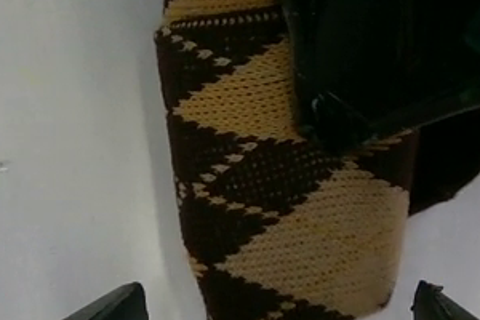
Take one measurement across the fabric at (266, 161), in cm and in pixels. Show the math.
True size: about 7.5 cm
Opposite edges: (157, 49), (392, 289)
Apparent size = sqrt((392 - 157)^2 + (289 - 49)^2) = 336 px
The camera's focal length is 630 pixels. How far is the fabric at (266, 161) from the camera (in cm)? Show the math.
Distance = focal length * true size / apparent size = 630 * 7.5 / 336 = 14.1 cm
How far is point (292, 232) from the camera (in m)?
0.135
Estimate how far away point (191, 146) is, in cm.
13.5
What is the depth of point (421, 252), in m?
0.199
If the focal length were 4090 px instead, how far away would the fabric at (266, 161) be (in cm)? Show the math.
Distance = focal length * true size / apparent size = 4090 * 7.5 / 336 = 91.3 cm
